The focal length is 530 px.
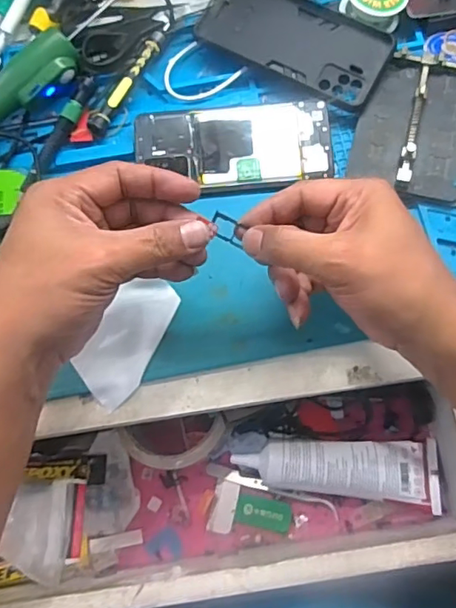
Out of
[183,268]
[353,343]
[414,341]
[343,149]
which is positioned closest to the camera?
[414,341]

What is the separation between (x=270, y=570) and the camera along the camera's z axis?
14.28 inches

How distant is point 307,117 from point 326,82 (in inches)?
1.58

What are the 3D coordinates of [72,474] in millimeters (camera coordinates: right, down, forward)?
(-129, 141, 464)

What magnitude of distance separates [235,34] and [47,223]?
26.3cm

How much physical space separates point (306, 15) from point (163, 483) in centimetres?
42.0

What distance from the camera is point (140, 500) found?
1.513 feet

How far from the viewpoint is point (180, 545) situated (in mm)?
450

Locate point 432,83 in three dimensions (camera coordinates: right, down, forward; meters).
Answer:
(0.171, -0.185, 0.418)

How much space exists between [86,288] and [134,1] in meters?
0.348

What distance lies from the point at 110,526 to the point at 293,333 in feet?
0.750

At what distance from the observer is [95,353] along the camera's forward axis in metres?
0.392

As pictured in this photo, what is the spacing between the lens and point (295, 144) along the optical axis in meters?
0.414

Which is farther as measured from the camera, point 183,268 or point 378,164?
point 378,164

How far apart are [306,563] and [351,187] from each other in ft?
0.816

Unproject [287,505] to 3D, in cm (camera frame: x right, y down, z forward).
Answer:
(5.0, 16.4, 44.7)

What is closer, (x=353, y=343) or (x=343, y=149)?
(x=353, y=343)

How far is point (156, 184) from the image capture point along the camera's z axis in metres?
0.321

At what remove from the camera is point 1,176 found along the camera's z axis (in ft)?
1.439

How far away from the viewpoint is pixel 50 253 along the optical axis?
284 millimetres

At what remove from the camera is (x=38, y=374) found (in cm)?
30.2

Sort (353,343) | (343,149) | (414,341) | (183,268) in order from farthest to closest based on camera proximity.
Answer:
(343,149), (353,343), (183,268), (414,341)

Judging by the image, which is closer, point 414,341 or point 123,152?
point 414,341
